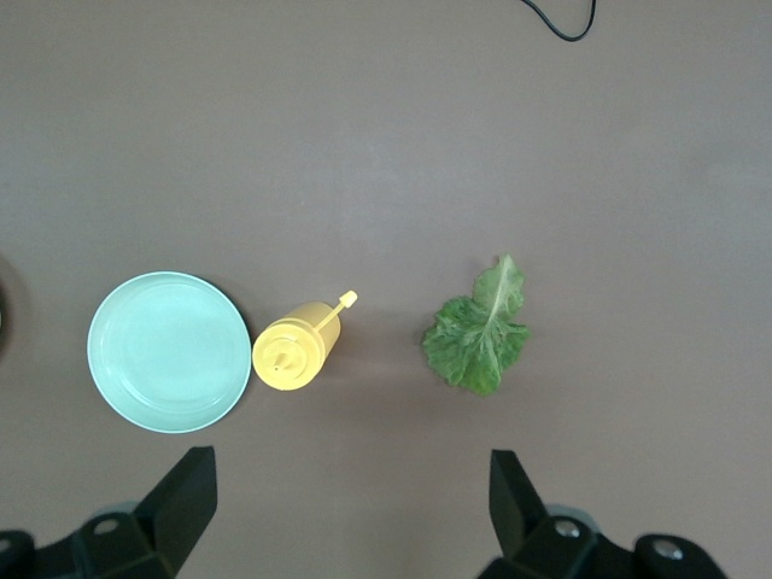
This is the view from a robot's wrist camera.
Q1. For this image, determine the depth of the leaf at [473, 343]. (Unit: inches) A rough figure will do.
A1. 22

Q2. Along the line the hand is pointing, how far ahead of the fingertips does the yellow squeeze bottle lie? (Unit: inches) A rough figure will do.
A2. 10

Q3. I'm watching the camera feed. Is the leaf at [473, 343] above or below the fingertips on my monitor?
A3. above

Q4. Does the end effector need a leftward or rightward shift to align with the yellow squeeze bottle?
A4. left

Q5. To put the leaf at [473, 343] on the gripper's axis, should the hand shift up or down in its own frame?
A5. down

